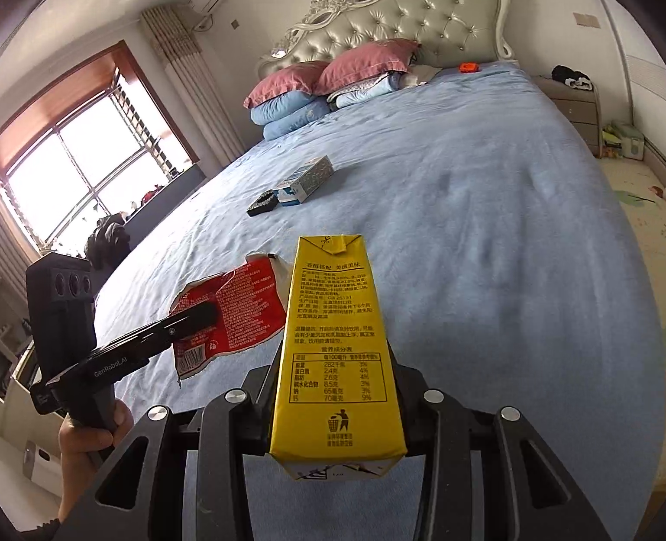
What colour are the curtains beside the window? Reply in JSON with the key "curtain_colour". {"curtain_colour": "beige"}
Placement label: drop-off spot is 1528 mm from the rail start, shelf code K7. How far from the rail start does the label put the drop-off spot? The label puts the drop-off spot 1528 mm from the rail start.
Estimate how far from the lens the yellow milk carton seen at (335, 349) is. 9.0 centimetres
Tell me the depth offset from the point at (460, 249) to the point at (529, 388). -9.7 centimetres
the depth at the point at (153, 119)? 185.0 centimetres
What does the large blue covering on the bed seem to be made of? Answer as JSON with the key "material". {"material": "fabric"}
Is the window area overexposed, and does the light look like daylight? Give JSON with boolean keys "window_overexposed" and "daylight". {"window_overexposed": true, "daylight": true}
